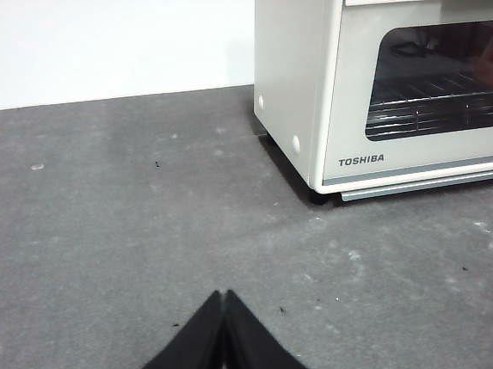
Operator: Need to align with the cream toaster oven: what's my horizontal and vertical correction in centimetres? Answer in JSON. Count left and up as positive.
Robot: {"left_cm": -11.7, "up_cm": 4.9}
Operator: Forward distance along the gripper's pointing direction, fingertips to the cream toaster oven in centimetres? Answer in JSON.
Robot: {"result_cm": 21.7}
